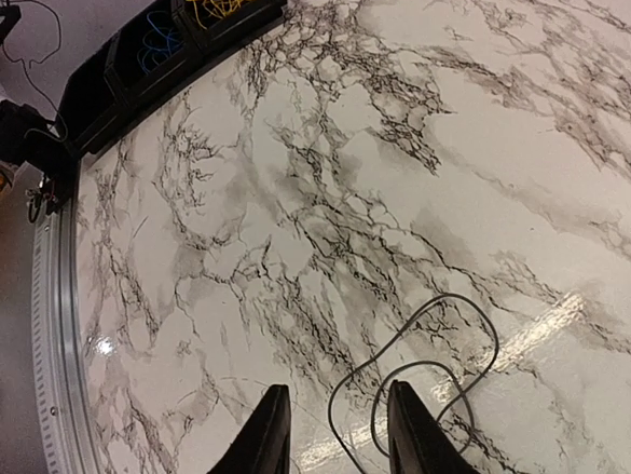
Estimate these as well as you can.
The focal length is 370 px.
fingertip move to the black bin @ (217, 36) (L/R, U/D, F/B) = left 14.3 cm; up 10.3 cm; forward 39.4 cm
